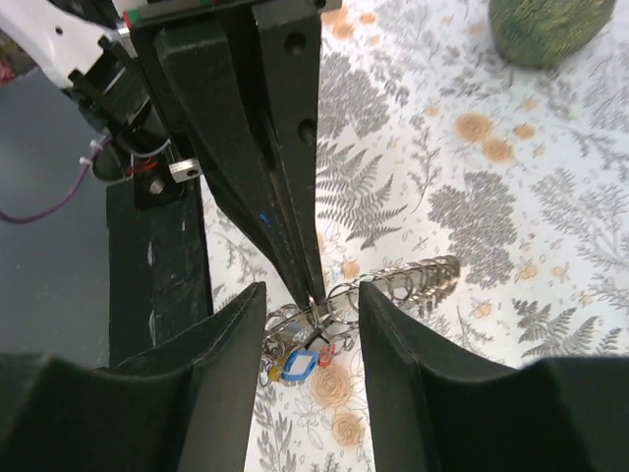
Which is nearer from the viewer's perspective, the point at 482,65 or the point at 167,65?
the point at 167,65

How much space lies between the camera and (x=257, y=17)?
0.121 metres

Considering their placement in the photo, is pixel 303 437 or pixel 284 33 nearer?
pixel 284 33

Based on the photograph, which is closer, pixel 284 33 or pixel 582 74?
pixel 284 33

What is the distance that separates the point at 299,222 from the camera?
0.536 feet

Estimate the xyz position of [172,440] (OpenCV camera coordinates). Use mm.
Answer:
(-23, 32, 61)

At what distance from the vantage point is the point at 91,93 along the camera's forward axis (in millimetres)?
386

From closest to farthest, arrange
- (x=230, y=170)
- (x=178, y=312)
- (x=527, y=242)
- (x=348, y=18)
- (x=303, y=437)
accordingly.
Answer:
1. (x=230, y=170)
2. (x=303, y=437)
3. (x=527, y=242)
4. (x=178, y=312)
5. (x=348, y=18)

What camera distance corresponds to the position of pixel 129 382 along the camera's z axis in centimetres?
4.3

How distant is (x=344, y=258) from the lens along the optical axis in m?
0.415

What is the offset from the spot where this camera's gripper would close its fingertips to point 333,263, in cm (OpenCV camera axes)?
(2.2, 0.5, 26.6)

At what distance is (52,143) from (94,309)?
29.2 centimetres

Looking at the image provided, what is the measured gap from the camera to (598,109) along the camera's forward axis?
0.424 metres

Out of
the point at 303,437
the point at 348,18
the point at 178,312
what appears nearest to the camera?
the point at 303,437

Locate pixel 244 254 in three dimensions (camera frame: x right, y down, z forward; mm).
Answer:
(-80, 16, 439)

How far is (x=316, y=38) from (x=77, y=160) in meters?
0.545

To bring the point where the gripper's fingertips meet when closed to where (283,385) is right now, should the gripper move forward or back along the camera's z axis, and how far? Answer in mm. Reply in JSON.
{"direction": "forward", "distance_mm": 227}

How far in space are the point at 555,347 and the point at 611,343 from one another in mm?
46

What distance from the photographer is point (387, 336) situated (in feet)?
0.299

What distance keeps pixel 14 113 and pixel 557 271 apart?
2.616 ft

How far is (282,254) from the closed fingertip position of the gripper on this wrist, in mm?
26

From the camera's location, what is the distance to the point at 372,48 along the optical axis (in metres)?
0.521

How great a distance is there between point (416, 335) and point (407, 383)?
2.2 centimetres

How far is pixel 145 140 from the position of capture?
0.482 metres

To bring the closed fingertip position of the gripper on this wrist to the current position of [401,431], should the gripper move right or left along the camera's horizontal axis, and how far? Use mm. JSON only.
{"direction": "right", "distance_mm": 19}

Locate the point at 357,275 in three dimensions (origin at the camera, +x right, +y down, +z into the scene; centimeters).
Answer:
(4.4, 3.7, 40.5)

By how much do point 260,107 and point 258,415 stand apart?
0.315 metres
